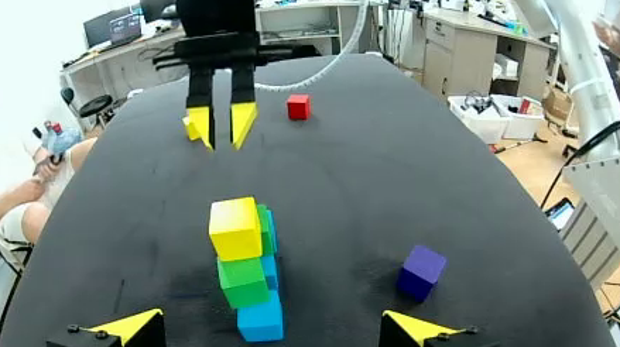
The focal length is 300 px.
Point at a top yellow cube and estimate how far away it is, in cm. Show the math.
Location: (233, 217)
Edges: (230, 199), (239, 260)
Apparent size = √((239 - 230)² + (260 - 199)²) = 62 px
Actual size ≈ 4.3 cm
Depth = focal length × actual size / apparent size = 300 × 4.3 / 62 = 20.8 cm
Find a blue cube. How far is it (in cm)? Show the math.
Location: (259, 320)
Edges: (237, 320), (282, 315)
Apparent size = √((282 - 237)² + (320 - 315)²) = 45 px
Actual size ≈ 3.3 cm
Depth = focal length × actual size / apparent size = 300 × 3.3 / 45 = 22.0 cm
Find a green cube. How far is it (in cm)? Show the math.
Location: (243, 281)
Edges: (220, 285), (264, 277)
Apparent size = √((264 - 220)² + (285 - 277)²) = 45 px
Actual size ≈ 3.1 cm
Depth = focal length × actual size / apparent size = 300 × 3.1 / 45 = 20.7 cm
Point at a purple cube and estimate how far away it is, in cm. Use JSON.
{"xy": [424, 264], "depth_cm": 21.5}
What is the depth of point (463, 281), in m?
0.225
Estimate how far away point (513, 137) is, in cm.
153.7
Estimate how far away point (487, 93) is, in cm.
159.7
